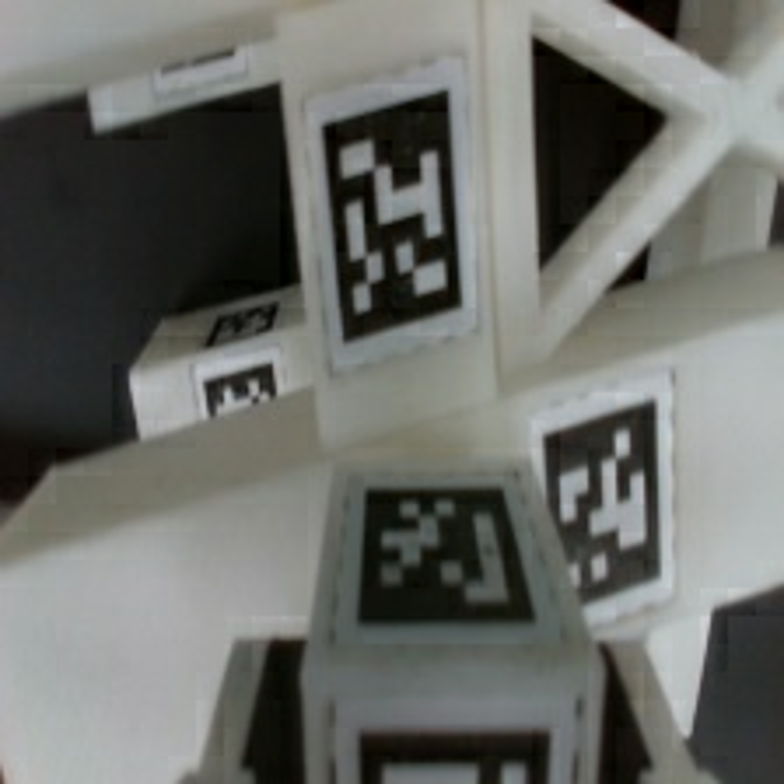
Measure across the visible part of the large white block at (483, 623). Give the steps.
Actual size: about 3.0 cm
Opposite edges: (313, 623), (582, 623)
Size in pixels = 582 - 313 = 269 px
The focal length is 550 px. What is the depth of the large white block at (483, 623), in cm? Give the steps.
Distance from the camera = focal length * actual size / size in pixels = 550 * 3.0 / 269 = 6.1 cm
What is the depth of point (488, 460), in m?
0.094
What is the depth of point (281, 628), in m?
0.094
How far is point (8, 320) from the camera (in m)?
0.183
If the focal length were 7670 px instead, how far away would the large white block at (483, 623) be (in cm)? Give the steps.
Distance from the camera = focal length * actual size / size in pixels = 7670 * 3.0 / 269 = 85.5 cm
